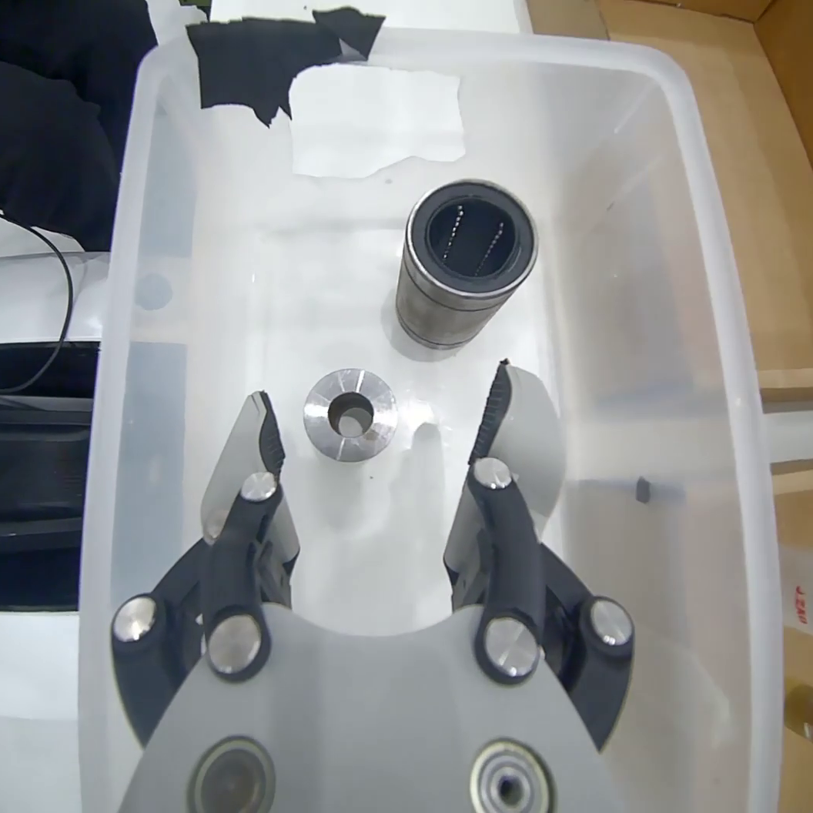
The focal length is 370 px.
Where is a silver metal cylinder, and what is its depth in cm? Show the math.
Position in the image: (472, 244)
Edge pixels: (408, 219), (503, 302)
Apparent span = √((503 - 408)² + (302 - 219)²) = 126 px
Actual span ≈ 4.9 cm
Depth = focal length × actual span / apparent span = 370 × 4.9 / 126 = 14.4 cm
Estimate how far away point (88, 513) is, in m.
0.095
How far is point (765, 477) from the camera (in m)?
0.101
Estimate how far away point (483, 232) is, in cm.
15.2
